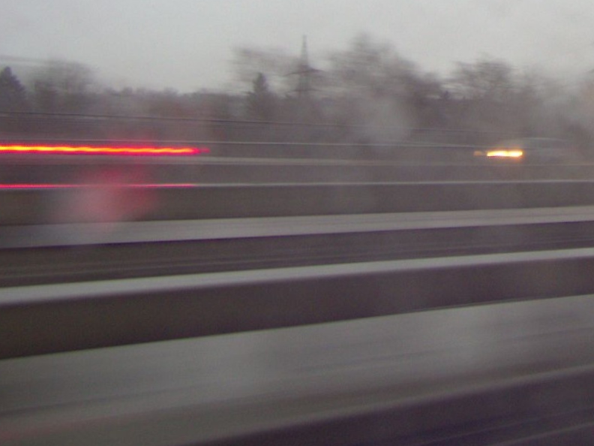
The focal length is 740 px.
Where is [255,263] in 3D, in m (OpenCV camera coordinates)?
(-0.20, 0.20, 4.15)

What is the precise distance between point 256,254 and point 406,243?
91 centimetres

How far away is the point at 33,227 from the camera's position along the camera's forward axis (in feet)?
11.4

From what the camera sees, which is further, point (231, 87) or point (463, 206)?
point (231, 87)

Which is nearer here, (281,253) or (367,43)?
(281,253)

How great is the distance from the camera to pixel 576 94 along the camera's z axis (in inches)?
1622

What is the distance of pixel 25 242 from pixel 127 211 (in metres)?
0.54

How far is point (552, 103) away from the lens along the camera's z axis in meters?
42.7

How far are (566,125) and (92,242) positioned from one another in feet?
143

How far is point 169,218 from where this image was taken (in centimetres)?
362

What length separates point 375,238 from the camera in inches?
172

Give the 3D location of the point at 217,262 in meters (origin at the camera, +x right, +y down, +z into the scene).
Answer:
(-0.40, 0.19, 4.09)

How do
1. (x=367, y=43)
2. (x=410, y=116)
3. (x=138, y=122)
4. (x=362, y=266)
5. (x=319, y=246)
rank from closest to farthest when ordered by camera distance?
(x=362, y=266) → (x=319, y=246) → (x=138, y=122) → (x=410, y=116) → (x=367, y=43)

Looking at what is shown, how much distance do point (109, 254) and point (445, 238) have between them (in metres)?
1.93

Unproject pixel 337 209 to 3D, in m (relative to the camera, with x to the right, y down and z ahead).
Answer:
(0.22, -0.06, 3.89)

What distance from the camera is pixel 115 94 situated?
5.79 m

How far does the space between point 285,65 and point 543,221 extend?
3949cm

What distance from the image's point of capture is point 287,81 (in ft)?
19.5

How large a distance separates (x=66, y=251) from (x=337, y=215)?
1245 millimetres

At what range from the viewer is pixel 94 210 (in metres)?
3.53

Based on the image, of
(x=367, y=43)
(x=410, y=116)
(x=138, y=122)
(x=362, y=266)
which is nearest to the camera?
(x=362, y=266)

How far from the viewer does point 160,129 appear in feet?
19.6
